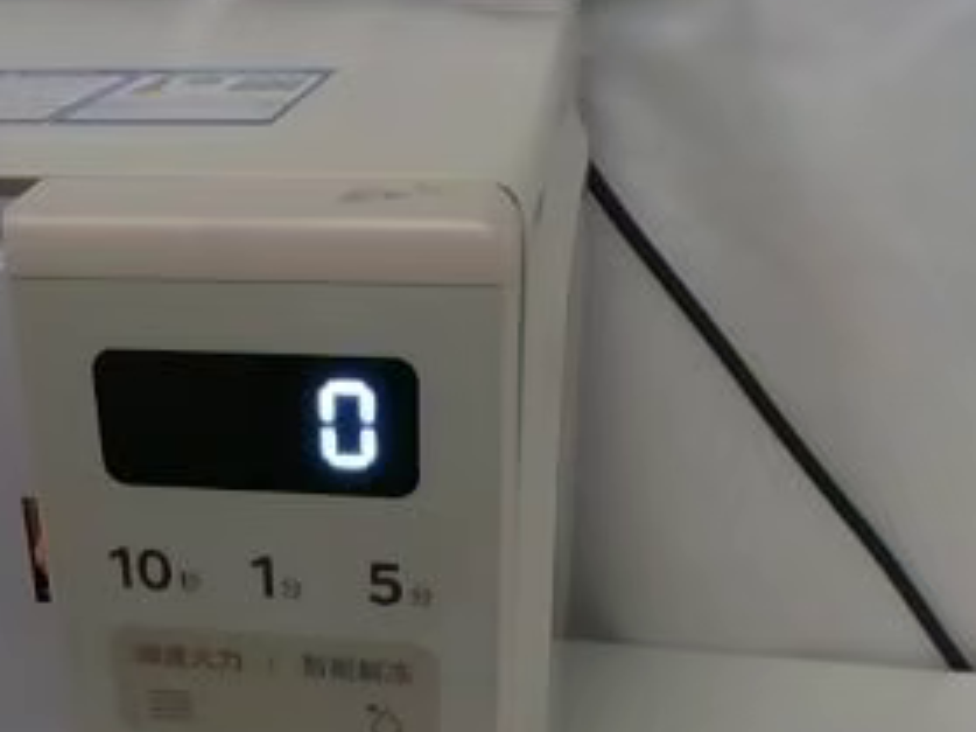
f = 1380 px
Prompt: I'm curious how long the display is. Tell me briefly.
Response: around 2.0 inches

